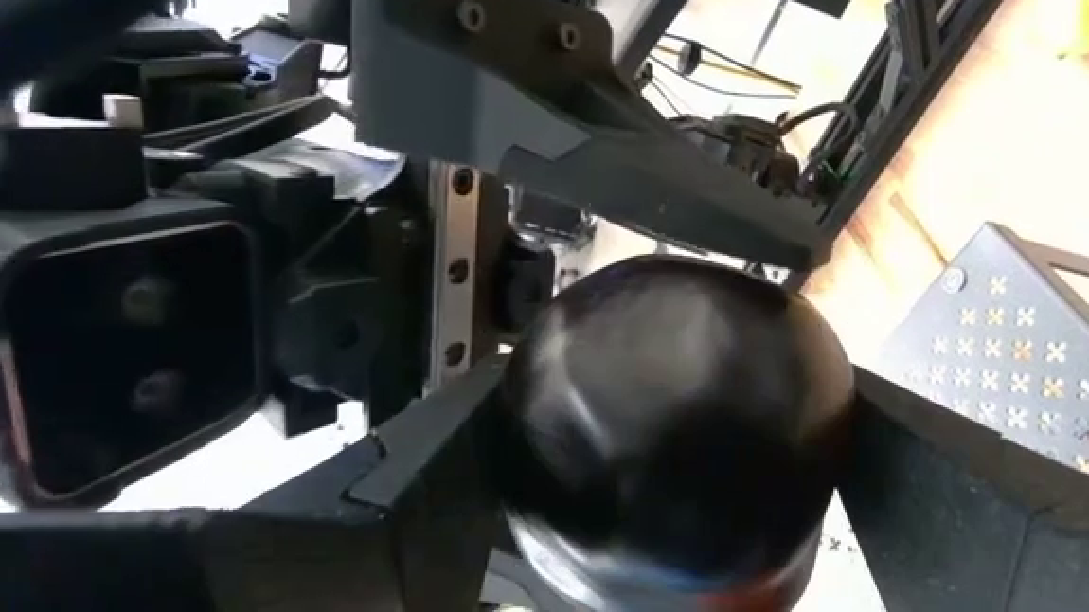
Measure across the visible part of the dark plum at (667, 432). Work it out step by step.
Real size ~ 4.8 cm
Endpoints: (499, 432), (839, 432)
Size in pixels = 839 - 499 = 340 px
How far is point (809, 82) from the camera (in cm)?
61.4
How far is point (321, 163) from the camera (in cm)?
13.7
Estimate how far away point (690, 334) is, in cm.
8.5
